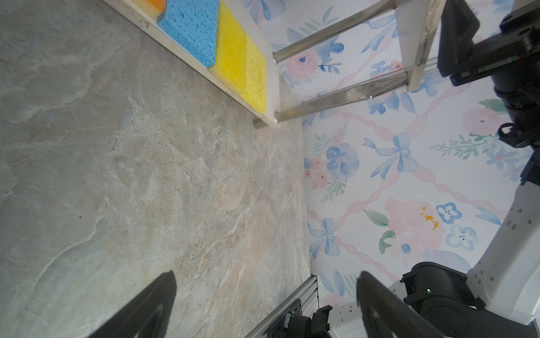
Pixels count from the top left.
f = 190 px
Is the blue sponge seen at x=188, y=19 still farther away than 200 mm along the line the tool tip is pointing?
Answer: Yes
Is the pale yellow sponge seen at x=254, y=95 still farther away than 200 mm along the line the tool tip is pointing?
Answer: Yes
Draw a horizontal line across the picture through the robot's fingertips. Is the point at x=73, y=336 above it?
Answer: No.
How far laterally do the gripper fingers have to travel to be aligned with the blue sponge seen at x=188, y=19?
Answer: 95 mm to the left to line up with the blue sponge seen at x=188, y=19.
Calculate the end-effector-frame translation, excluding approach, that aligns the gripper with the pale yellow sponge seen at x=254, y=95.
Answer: Adjust 17 mm to the left and 50 mm up.
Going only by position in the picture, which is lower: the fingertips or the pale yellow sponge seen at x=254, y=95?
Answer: The fingertips are lower in the picture.
